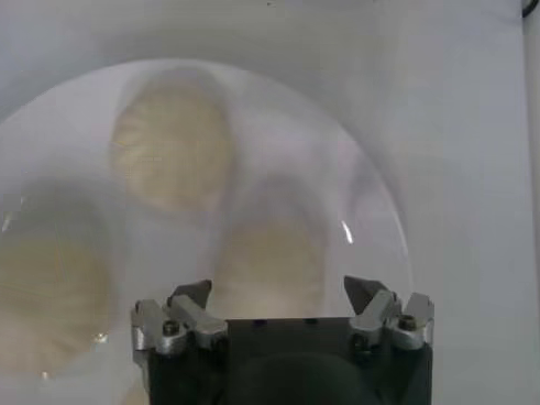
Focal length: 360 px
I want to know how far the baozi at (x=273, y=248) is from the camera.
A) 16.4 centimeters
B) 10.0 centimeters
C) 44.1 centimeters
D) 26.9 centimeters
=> D)
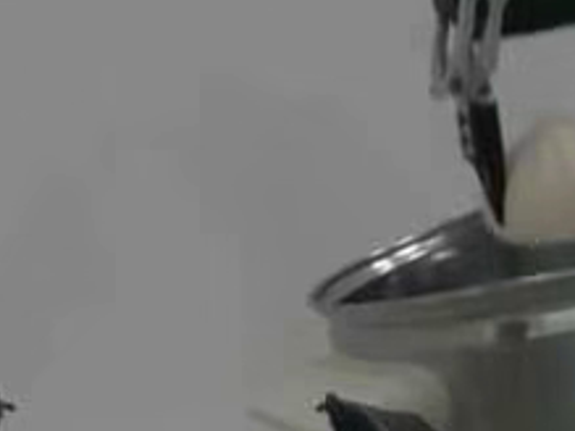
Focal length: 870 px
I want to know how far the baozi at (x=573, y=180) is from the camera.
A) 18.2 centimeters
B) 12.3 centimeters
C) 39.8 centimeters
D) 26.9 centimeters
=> C)
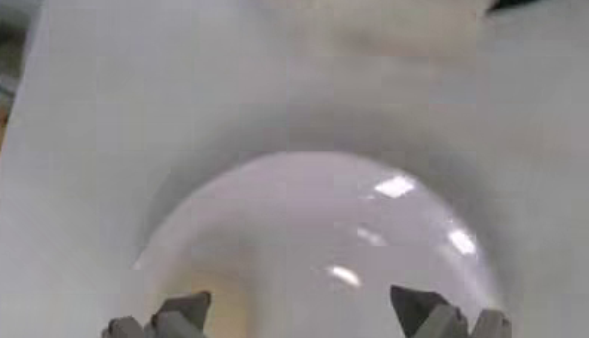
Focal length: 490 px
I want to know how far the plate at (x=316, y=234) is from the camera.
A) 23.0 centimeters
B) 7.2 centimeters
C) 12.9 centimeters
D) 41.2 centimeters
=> D)
